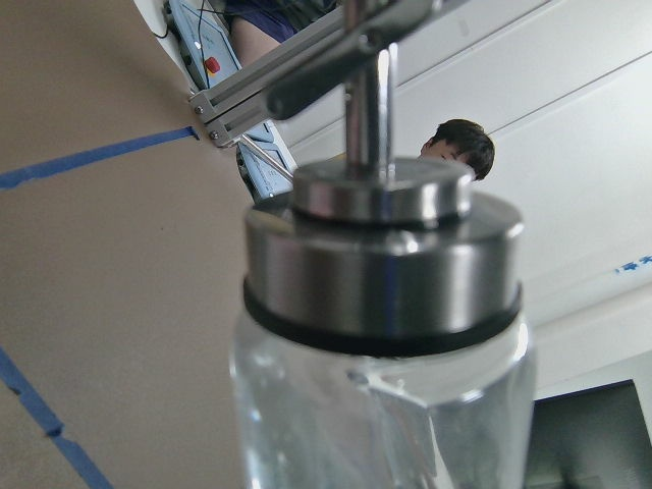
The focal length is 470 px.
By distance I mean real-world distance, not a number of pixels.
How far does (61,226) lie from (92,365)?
91 mm

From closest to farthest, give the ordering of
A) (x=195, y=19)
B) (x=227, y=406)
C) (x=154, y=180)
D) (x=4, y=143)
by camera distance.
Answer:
(x=4, y=143)
(x=227, y=406)
(x=154, y=180)
(x=195, y=19)

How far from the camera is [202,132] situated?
543mm

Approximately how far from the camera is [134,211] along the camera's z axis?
375 millimetres

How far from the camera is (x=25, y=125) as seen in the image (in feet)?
1.019

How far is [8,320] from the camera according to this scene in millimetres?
241

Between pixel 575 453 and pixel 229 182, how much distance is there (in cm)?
74.0

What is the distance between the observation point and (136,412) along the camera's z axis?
289 mm

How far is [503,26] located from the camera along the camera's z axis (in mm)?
2177

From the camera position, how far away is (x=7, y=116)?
0.984ft

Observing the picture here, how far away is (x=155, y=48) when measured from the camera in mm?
542

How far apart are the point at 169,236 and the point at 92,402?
6.67 inches

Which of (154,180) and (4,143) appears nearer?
(4,143)

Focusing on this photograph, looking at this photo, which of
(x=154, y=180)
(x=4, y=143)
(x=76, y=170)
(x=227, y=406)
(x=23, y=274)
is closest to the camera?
(x=23, y=274)

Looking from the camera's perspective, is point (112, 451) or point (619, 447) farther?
point (619, 447)

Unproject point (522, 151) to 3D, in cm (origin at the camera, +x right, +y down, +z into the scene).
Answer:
(97.6, -45.9, 235.9)

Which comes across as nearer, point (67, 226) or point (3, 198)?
point (3, 198)

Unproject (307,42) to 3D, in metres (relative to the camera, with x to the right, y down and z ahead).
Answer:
(-0.022, -0.217, 0.508)

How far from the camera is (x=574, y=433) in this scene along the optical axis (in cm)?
78.5

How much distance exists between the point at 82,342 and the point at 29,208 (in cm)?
8.8

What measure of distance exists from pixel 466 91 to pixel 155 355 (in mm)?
2270

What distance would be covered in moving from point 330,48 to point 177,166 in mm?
261

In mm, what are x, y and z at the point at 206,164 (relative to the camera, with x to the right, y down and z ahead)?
(-135, -88, 528)
